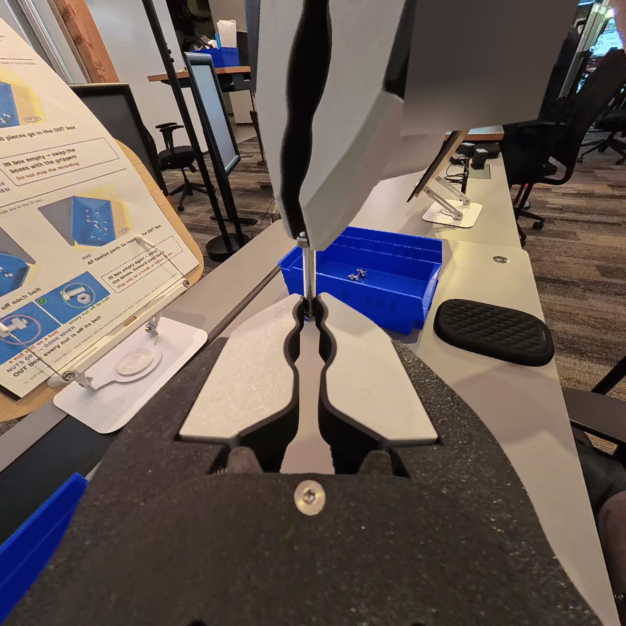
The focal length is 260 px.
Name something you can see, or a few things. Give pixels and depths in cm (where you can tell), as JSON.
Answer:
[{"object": "white stand", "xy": [176, 338], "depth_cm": 52.7}, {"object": "thin threaded bolt", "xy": [310, 271], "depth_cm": 12.3}, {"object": "small dark nut", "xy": [310, 315]}, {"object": "grey table", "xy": [491, 423]}, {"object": "blue bin", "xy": [389, 294], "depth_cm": 44.2}]

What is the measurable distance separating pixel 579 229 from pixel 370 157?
302.9 cm

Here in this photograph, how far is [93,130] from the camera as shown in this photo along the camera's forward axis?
13.76 inches

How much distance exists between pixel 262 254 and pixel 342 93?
2.367 feet

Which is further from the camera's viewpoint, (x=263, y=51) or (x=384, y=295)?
(x=384, y=295)

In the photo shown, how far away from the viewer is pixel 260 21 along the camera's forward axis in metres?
0.092

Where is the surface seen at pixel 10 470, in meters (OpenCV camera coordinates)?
(-0.415, 0.217, 0.361)

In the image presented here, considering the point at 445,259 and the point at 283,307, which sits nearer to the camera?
the point at 283,307

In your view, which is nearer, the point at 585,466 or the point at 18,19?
the point at 585,466

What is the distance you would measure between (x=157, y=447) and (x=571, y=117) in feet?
8.524

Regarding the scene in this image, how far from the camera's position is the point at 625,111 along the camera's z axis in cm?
303.1

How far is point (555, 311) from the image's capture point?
1492 mm

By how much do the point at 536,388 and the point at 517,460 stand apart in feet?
0.425

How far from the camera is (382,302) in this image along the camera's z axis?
1.521 ft

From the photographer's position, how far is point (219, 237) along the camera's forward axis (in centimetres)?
233.0

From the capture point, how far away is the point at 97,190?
348mm

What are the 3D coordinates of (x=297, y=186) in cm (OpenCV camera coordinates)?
(-0.6, -5.1, 10.6)

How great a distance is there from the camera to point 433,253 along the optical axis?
0.573 m
